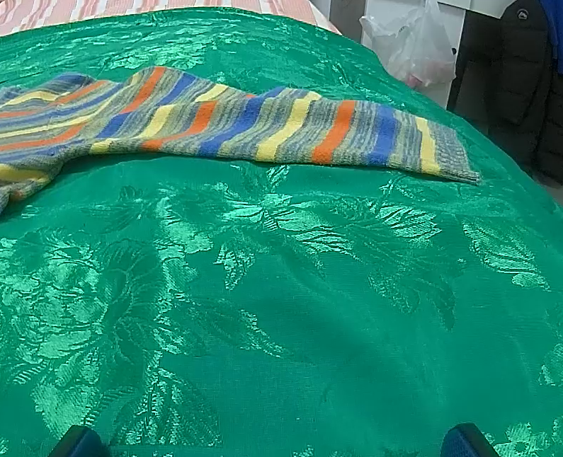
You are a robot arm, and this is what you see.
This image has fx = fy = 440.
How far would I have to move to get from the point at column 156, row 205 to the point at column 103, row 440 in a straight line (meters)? About 0.116 m
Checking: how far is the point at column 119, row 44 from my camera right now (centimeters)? About 58.2 cm
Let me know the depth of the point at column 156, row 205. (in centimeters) About 19.2 cm
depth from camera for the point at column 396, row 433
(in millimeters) About 102 mm
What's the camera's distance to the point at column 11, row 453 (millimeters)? About 87 mm
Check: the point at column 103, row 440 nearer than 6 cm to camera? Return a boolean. False
